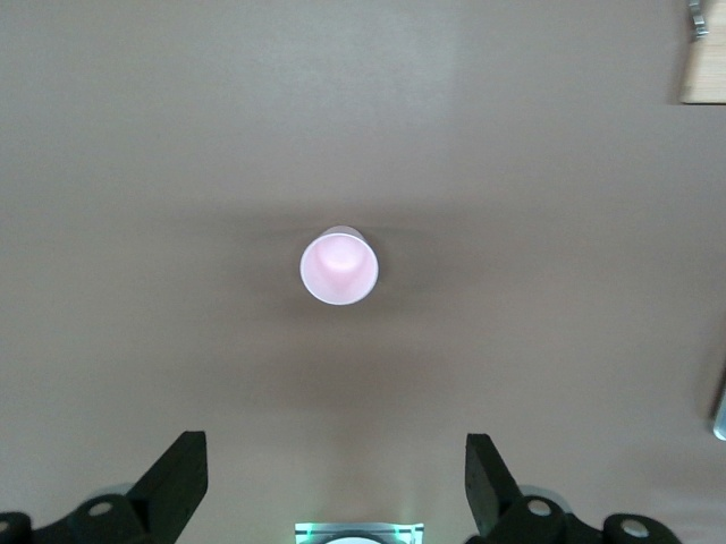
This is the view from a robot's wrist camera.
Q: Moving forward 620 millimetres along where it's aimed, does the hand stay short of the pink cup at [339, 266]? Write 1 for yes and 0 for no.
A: 0
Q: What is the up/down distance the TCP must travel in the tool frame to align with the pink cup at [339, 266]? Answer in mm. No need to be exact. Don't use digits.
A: forty-three millimetres up
